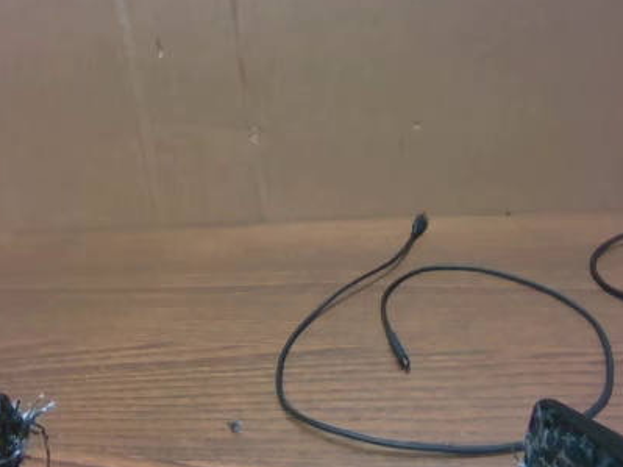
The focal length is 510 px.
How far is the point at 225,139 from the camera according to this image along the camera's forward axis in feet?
2.040

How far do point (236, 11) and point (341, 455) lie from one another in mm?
469

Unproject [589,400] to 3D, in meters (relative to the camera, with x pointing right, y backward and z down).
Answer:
(0.178, -0.335, 0.108)

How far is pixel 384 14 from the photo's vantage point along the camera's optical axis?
21.34 inches

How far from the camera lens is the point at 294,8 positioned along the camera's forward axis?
55.1cm

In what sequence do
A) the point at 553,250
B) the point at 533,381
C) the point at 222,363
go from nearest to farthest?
the point at 533,381 < the point at 222,363 < the point at 553,250

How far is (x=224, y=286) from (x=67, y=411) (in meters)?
0.192

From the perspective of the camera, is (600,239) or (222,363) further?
(600,239)

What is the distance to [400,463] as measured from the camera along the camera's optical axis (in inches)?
11.94

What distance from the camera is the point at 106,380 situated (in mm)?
396

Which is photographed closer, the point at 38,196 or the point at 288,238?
the point at 288,238

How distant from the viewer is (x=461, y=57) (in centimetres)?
54.8

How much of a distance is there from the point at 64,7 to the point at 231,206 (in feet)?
1.020

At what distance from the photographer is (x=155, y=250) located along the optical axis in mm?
612

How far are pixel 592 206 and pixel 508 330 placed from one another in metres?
0.264

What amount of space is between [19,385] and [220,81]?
385 mm

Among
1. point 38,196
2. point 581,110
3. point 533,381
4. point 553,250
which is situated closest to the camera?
point 533,381

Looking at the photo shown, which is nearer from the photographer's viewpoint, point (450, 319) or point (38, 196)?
point (450, 319)

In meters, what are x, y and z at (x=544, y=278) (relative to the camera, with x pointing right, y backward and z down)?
(0.210, -0.471, 0.041)

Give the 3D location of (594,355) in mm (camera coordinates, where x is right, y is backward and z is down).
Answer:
(202, -374, 88)

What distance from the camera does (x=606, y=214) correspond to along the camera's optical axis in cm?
57.8

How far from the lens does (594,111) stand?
1.803ft

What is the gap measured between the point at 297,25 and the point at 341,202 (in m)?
0.210
